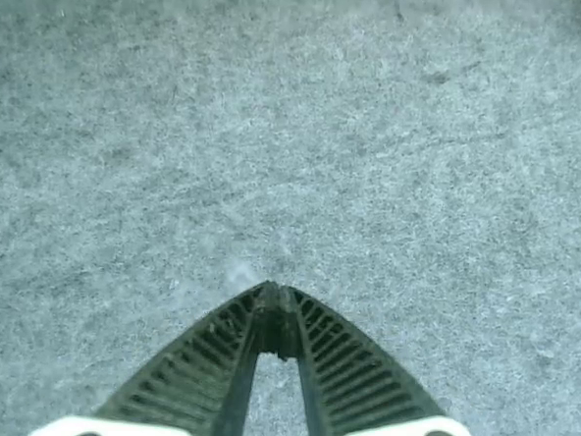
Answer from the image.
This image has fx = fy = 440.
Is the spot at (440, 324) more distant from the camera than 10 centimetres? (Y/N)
Y

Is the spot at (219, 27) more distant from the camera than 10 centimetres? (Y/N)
Y

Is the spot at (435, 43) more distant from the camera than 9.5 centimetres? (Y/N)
Y

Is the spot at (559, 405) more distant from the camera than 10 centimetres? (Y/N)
Y

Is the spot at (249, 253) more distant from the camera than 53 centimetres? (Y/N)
N

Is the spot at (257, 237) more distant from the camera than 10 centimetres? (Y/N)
Y

